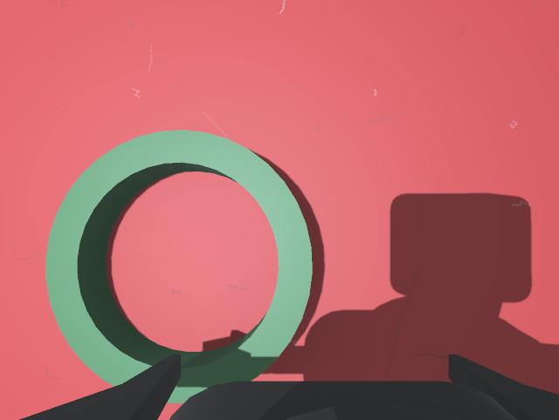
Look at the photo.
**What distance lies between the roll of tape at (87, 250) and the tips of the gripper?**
10.0 cm

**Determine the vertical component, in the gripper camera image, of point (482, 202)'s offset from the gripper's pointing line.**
up by 5.0 cm

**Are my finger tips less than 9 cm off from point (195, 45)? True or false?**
false

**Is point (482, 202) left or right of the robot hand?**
right

